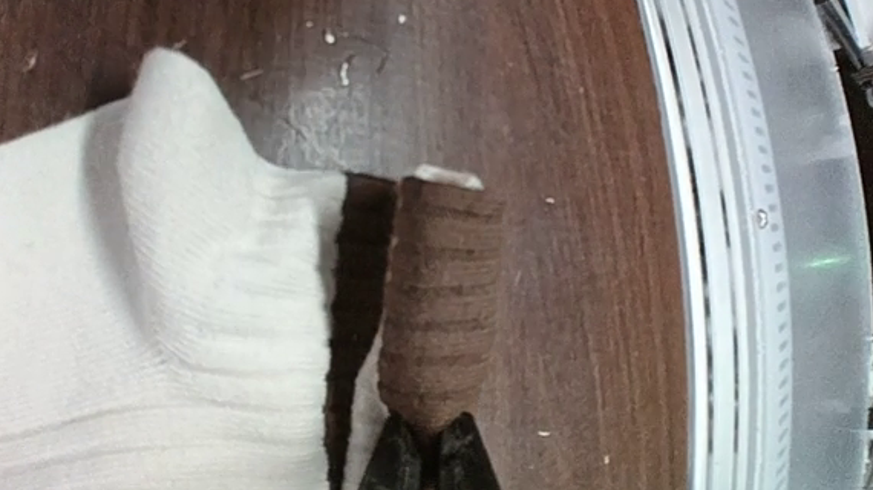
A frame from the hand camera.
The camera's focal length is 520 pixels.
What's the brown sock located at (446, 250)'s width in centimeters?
1.9

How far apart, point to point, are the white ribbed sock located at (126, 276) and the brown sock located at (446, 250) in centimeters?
5.4

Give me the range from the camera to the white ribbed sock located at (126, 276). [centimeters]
7.5

